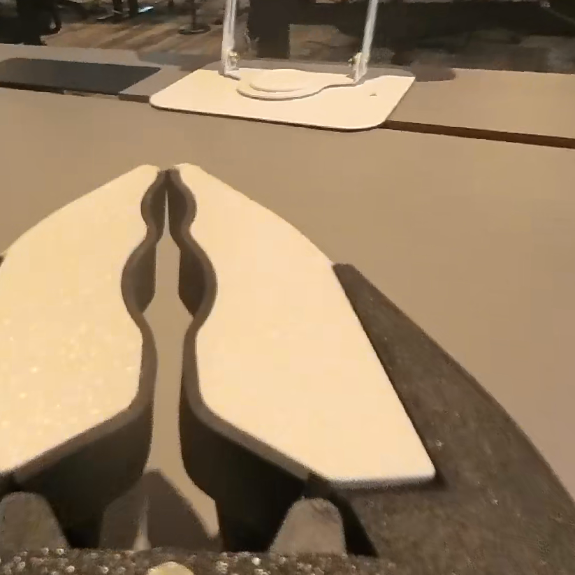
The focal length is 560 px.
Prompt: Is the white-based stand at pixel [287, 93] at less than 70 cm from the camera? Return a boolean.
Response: true

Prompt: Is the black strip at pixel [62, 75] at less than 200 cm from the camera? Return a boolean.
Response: true

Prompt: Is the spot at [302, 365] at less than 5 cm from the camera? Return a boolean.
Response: false

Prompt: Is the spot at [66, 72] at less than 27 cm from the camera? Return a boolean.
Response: false

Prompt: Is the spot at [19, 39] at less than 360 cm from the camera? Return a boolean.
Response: true

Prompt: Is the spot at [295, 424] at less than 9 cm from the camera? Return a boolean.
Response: true

